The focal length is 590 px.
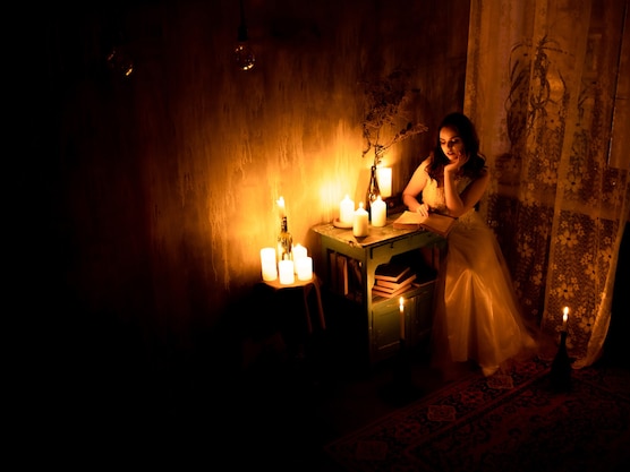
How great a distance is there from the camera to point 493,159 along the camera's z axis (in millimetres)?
3810

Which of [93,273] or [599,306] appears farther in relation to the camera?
[599,306]

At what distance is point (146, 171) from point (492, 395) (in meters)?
2.15

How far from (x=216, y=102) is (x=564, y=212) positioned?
2049mm

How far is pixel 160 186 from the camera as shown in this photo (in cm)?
290

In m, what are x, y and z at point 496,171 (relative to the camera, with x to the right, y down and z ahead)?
(1.18, -0.42, 3.83)

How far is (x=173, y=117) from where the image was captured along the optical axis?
2861 millimetres

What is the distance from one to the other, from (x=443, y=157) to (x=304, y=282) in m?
1.15

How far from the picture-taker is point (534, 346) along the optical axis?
3583 mm

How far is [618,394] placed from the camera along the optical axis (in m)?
3.17

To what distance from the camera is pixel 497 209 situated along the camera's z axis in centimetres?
391

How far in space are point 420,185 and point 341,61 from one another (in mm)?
883

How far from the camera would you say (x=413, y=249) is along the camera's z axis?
3552 mm

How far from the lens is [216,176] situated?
121 inches

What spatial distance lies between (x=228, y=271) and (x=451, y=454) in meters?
1.47

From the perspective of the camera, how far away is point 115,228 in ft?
9.24

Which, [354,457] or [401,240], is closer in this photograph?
[354,457]

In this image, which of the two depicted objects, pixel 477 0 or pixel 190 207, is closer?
pixel 190 207

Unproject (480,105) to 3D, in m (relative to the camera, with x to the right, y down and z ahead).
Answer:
(1.06, -0.83, 3.76)

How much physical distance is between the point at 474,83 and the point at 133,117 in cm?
216

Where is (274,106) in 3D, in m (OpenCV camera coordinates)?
(-0.21, -0.69, 3.17)
